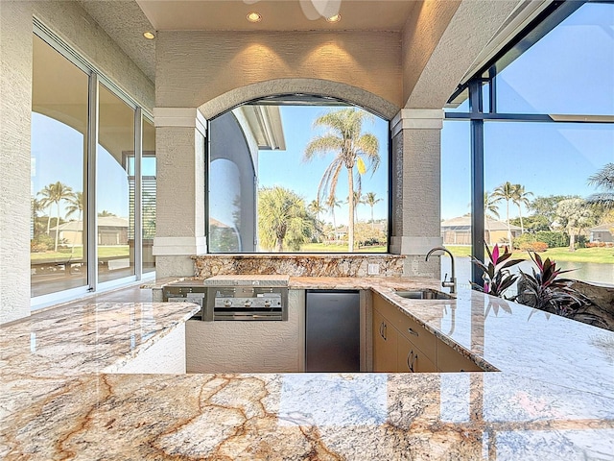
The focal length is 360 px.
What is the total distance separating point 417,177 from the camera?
3232 millimetres

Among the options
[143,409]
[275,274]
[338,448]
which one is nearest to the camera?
[338,448]

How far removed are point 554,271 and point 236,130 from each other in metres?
3.07

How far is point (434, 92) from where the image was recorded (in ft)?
9.72

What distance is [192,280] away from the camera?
9.81ft

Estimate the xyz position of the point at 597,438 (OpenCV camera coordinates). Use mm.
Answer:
(494, 353, 607)

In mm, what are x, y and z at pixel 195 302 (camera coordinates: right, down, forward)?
(-845, 540, 2697)

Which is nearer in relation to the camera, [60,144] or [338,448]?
[338,448]

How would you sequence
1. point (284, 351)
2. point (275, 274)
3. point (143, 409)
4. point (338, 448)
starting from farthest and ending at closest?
point (275, 274) → point (284, 351) → point (143, 409) → point (338, 448)

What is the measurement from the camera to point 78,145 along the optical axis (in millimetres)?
3723

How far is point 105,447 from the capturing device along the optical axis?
0.58m

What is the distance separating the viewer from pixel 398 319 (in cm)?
213

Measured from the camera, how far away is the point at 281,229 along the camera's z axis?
140 inches

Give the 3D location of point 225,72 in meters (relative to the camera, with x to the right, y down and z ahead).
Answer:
(-0.73, -1.42, 3.22)

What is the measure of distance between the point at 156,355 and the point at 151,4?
2.86 meters

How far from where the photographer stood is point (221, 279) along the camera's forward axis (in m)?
2.81

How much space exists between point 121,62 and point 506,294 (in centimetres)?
507

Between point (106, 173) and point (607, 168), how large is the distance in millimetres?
5450

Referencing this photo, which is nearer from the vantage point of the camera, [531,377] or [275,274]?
[531,377]

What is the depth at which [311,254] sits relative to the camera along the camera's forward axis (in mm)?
3490

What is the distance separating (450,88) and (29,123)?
3.31 m

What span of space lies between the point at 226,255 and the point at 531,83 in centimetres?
369

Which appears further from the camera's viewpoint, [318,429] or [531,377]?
[531,377]
